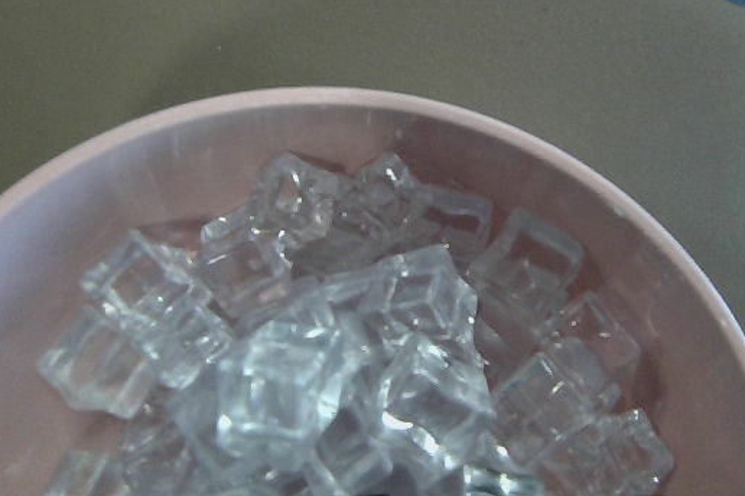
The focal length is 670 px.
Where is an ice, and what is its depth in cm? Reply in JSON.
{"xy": [94, 365], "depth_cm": 18.3}
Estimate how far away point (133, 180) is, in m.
0.155
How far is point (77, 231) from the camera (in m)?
0.161
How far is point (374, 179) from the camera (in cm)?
18.3
